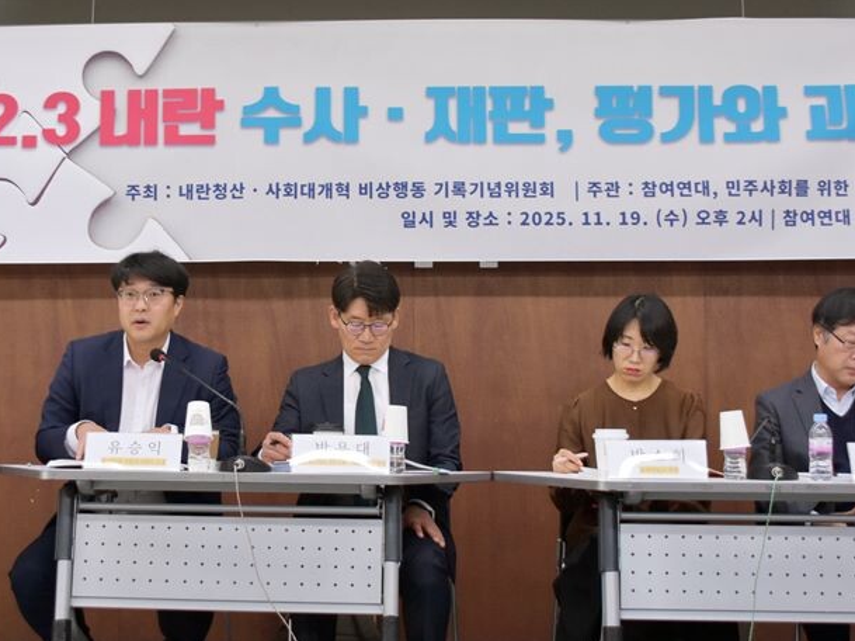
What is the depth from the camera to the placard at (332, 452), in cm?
334.8
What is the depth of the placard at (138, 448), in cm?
342.0
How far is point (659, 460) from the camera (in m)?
3.16
